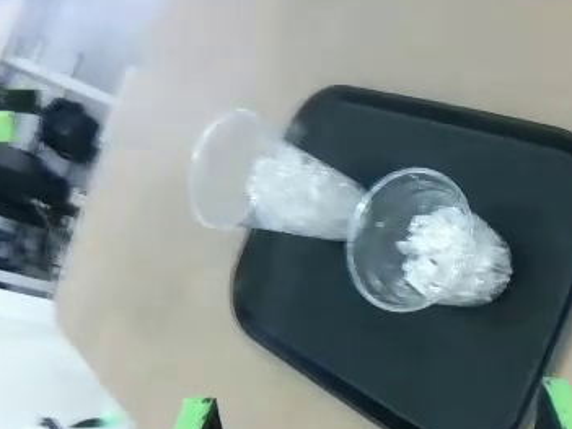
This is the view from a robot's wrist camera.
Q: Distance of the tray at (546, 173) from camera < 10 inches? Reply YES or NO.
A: NO
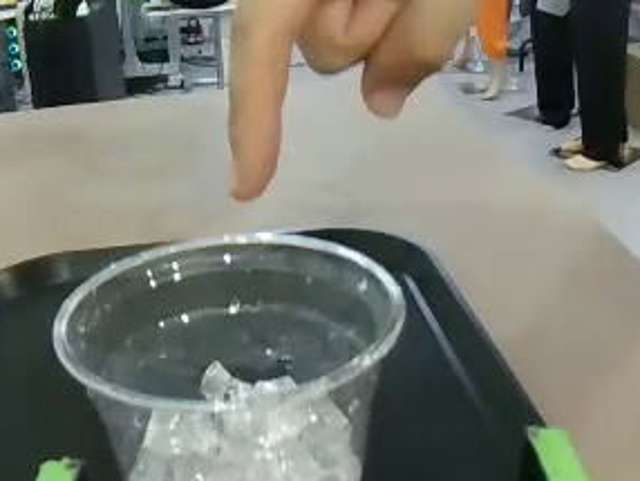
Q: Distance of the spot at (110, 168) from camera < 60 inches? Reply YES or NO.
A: YES
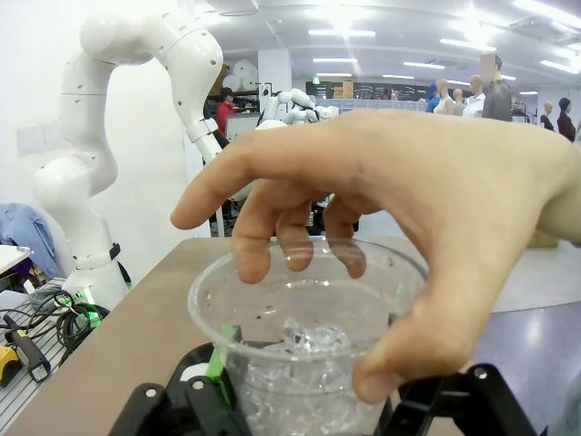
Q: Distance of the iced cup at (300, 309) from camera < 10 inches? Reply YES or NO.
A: YES
